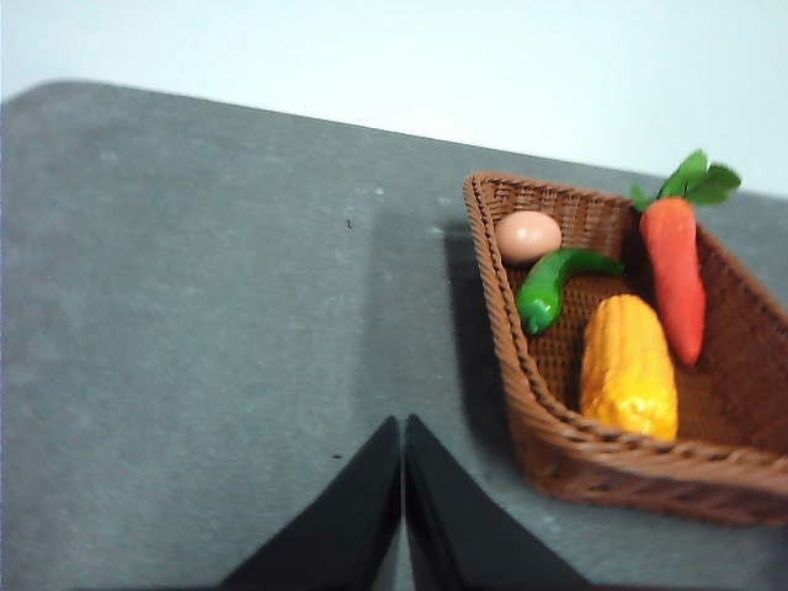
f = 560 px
Between the yellow-orange corn at pixel column 629, row 367 and the brown wicker basket at pixel column 591, row 458, which lies closer to the gripper fingers?
Options: the brown wicker basket | the yellow-orange corn
the brown wicker basket
How far are the pincers' tips from the peach-coloured egg at pixel column 528, row 235?
Options: 172 mm | 332 mm
332 mm
Is the green pepper at pixel column 548, row 283 to your left, gripper-wise?
Options: No | Yes
No
How far would the fingers have to move in a straight line to touch the red-orange carrot at pixel column 675, row 273?
Options: 1215 mm | 648 mm | 184 mm | 345 mm
345 mm
Please tell me the depth of the green pepper at pixel column 548, row 283 as seen from the camera.
Options: 371 mm | 200 mm | 108 mm | 58 mm
371 mm
